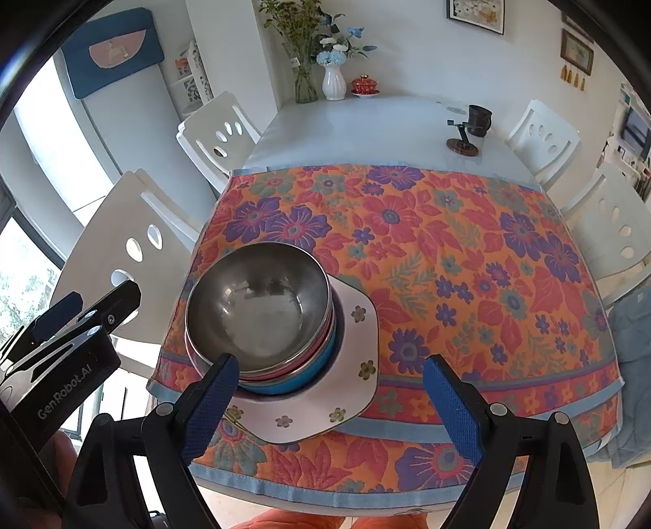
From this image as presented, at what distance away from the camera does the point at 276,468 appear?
0.218m

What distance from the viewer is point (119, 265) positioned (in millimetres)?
323

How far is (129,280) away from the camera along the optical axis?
11.7 cm

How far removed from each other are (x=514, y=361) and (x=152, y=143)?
1.321 meters

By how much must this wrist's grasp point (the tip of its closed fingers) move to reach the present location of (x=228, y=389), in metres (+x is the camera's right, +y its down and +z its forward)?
(-0.045, 0.009, -0.029)

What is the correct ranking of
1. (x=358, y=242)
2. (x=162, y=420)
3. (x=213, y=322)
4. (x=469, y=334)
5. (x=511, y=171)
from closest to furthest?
(x=162, y=420) → (x=213, y=322) → (x=469, y=334) → (x=358, y=242) → (x=511, y=171)

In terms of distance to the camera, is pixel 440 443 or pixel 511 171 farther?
pixel 511 171

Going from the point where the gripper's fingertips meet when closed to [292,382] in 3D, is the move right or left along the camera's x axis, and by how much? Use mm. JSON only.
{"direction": "left", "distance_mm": 27}

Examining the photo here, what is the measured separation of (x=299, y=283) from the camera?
0.668ft

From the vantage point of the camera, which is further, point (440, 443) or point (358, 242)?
point (358, 242)

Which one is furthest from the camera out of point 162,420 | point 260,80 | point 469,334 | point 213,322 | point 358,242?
point 260,80

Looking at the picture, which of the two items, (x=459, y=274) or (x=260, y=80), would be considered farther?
(x=260, y=80)

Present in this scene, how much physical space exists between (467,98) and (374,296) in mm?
1117

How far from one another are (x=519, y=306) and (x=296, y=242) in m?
0.341

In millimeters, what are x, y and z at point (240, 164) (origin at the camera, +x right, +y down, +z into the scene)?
(-259, -368, 649)

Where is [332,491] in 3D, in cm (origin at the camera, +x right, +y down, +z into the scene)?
(0.5, 21.3, 20.0)

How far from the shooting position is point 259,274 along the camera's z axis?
211 mm

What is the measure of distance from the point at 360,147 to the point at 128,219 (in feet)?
1.730

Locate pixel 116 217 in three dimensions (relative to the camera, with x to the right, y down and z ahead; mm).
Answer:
(-377, -127, 317)

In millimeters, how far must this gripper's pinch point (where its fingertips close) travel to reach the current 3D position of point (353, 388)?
107

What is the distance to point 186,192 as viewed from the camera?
3.485 feet

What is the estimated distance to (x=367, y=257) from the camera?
1.128ft

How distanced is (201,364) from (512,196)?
0.589 m

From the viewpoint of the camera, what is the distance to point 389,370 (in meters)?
0.261

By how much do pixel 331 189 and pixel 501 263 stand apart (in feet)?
1.034

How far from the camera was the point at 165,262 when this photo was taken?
16.89 inches

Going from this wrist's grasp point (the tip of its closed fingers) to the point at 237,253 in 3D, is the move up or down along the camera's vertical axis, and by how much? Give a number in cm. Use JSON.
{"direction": "up", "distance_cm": 6.7}
